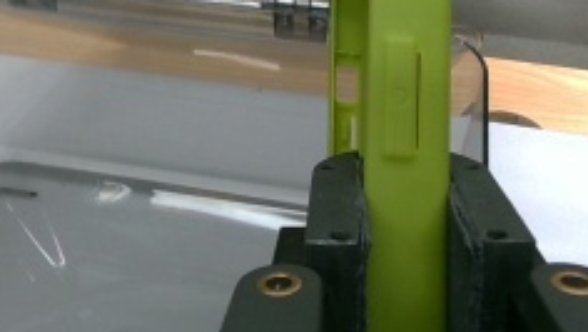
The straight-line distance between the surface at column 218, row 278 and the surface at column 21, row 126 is 126 mm.
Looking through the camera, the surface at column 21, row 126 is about 273 mm away.
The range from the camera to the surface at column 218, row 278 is 228 mm.
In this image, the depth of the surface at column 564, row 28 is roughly 1516 mm.
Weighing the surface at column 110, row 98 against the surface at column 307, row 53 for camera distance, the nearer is the surface at column 307, row 53.
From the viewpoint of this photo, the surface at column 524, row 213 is 244 mm away.
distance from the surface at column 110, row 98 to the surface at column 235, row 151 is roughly 58 mm
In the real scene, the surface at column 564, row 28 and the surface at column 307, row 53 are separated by 1580 mm, point to point.
